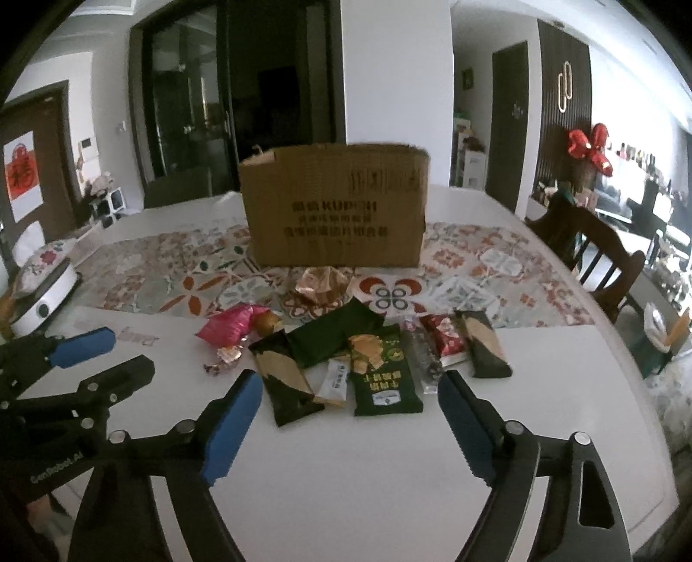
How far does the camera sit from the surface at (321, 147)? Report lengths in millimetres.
381 millimetres
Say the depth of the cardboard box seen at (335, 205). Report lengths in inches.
11.9 inches
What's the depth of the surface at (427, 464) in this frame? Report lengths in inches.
6.2 inches
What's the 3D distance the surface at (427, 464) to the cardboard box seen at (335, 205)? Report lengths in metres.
0.279 metres
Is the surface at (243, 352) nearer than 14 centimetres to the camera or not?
No
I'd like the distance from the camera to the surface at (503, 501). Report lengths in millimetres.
42 millimetres
